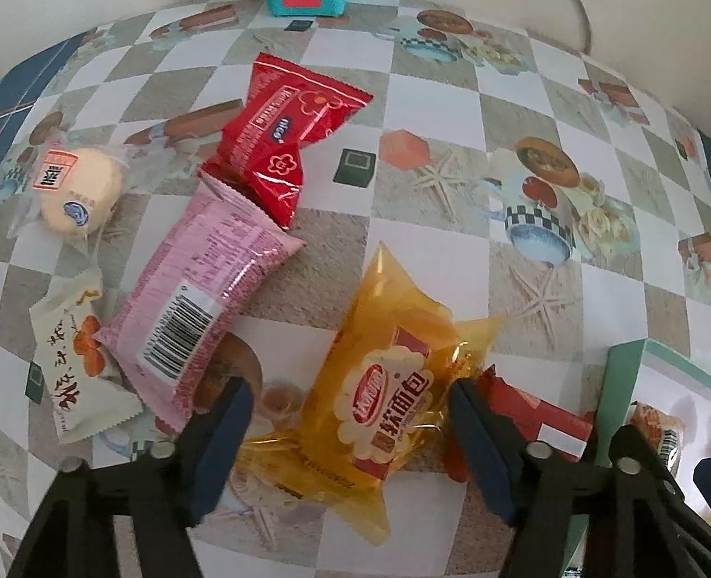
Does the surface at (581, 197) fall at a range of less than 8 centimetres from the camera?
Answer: no
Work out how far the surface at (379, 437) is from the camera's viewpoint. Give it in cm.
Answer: 10.5 centimetres
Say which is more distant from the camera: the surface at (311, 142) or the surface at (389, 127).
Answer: the surface at (389, 127)
